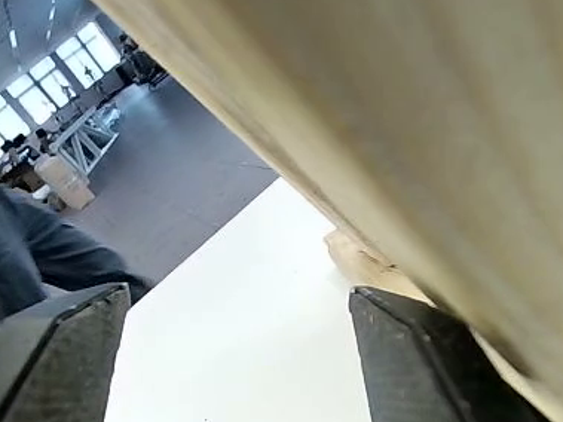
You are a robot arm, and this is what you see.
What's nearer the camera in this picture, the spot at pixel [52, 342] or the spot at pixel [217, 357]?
spot at pixel [52, 342]
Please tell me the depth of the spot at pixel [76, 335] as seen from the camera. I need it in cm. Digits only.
7.2
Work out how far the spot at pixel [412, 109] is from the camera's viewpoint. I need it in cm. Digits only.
5.5
